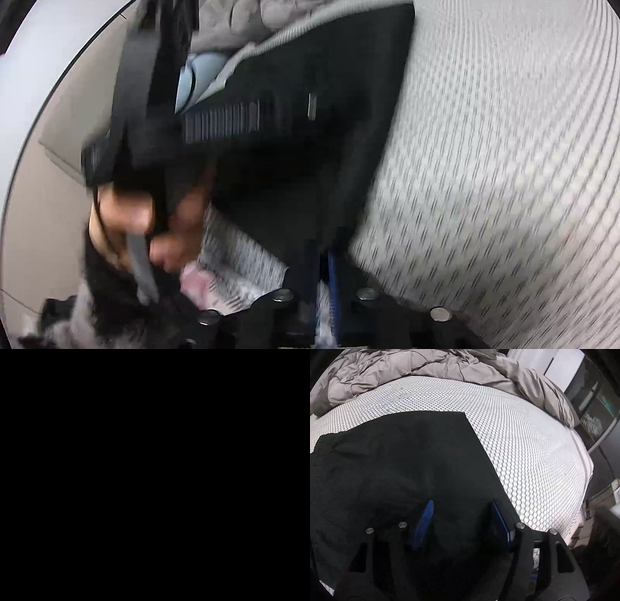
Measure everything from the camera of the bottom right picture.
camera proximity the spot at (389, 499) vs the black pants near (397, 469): spot at (389, 499)
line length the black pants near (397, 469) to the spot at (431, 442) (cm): 7.5
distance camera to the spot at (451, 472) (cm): 16.8
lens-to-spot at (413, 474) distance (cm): 15.1
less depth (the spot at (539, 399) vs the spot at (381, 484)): spot at (381, 484)
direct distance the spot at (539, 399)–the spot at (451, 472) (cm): 76.4
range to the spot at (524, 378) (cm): 48.0
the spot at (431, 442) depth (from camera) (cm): 19.3
